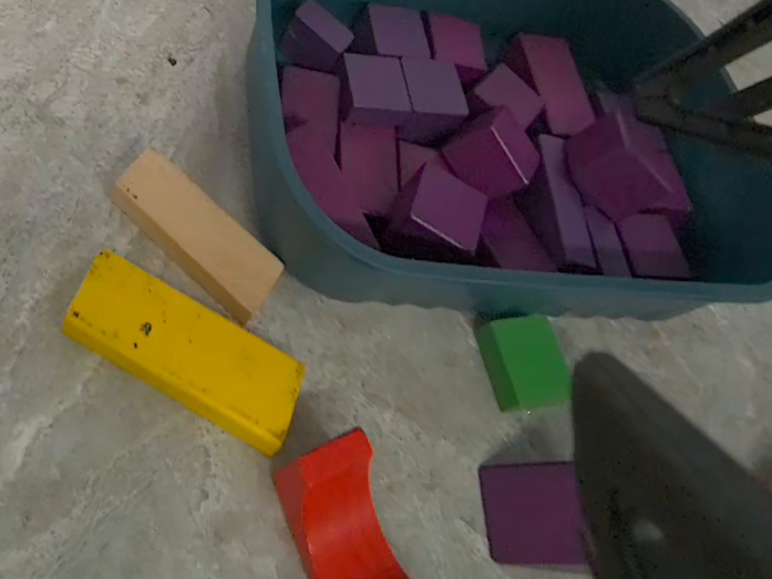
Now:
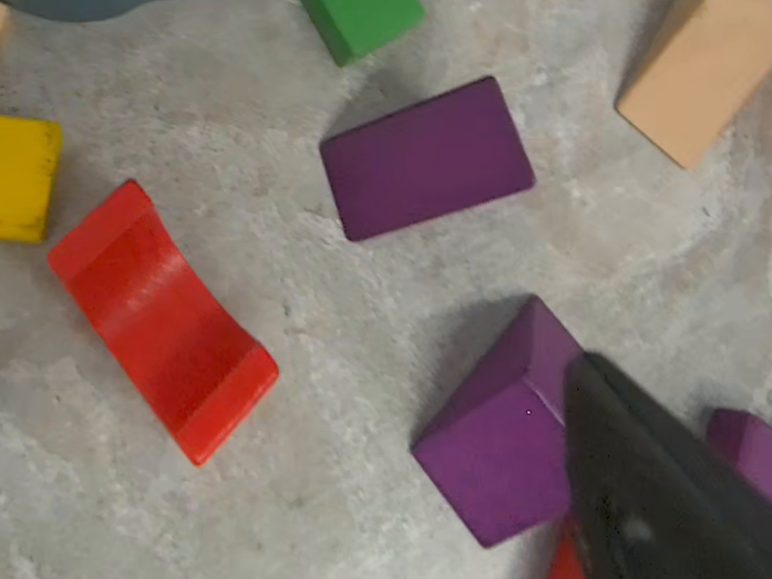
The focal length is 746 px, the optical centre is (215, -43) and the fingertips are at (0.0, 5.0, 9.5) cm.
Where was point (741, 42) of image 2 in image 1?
out of view
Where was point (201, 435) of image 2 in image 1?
out of view
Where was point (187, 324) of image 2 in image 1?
[372, 571]
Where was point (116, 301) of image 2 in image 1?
[321, 527]
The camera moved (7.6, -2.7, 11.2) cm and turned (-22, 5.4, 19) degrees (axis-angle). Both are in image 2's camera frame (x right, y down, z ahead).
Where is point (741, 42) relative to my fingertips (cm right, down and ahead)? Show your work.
Match in image 1: out of view, so can't triangulate
Estimated depth ≈ 24.3 cm
Right of the camera ≈ 17.2 cm
Down from the camera ≈ 2.6 cm
From the fingertips = (right, down, depth) − fingertips = (17.2, 2.6, 24.3) − (0.0, 5.0, 9.5) = (17.2, -2.4, 14.8) cm
Would the fingertips close on that exact spot? no
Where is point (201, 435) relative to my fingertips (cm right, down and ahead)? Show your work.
Match in image 1: out of view, so can't triangulate
Estimated depth ≈ 17.1 cm
Right of the camera ≈ -0.3 cm
Down from the camera ≈ 10.3 cm
From the fingertips = (right, down, depth) − fingertips = (-0.3, 10.3, 17.1) − (0.0, 5.0, 9.5) = (-0.3, 5.3, 7.6) cm
Would the fingertips close on that exact spot? no
